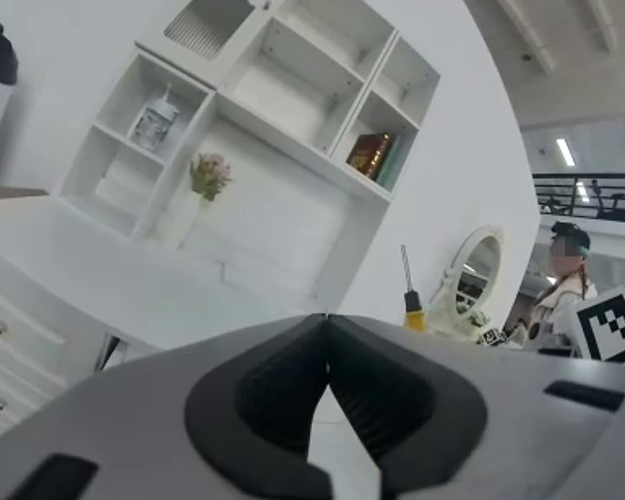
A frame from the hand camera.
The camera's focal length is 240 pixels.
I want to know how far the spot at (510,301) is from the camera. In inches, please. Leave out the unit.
73.5
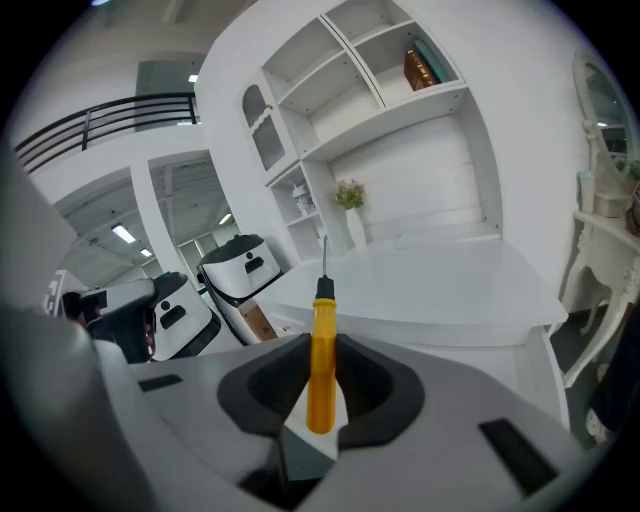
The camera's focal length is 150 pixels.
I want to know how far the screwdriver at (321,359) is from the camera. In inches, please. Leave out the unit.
3.8
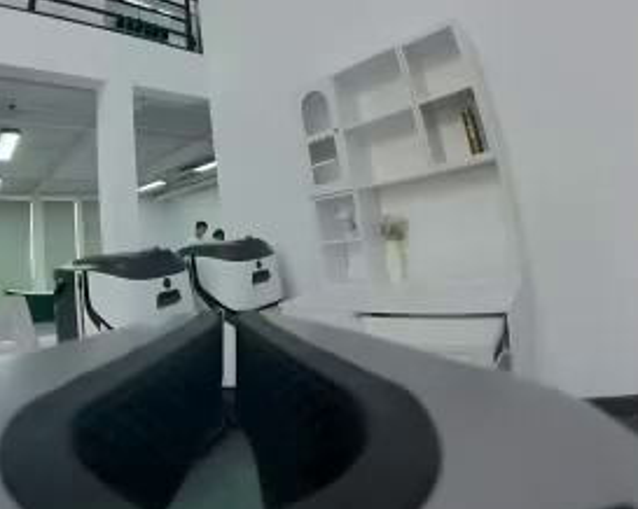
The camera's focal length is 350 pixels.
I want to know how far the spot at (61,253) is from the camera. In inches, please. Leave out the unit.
212.5
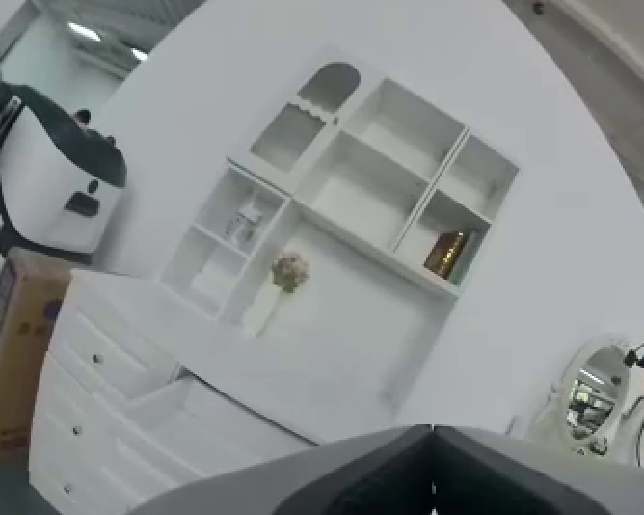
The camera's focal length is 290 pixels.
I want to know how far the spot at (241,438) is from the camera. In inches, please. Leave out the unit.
25.7
